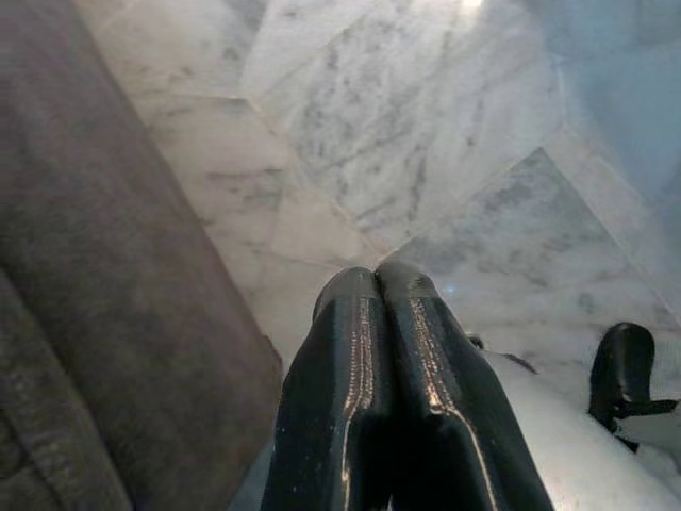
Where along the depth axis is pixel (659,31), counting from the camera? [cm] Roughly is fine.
roughly 61 centimeters
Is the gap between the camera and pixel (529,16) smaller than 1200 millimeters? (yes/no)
yes
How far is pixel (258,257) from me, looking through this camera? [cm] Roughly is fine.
roughly 67 centimeters
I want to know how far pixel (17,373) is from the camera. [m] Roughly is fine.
roughly 0.15 meters
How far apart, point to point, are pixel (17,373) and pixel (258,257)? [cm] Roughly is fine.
roughly 52 centimeters
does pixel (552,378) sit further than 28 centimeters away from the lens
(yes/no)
yes
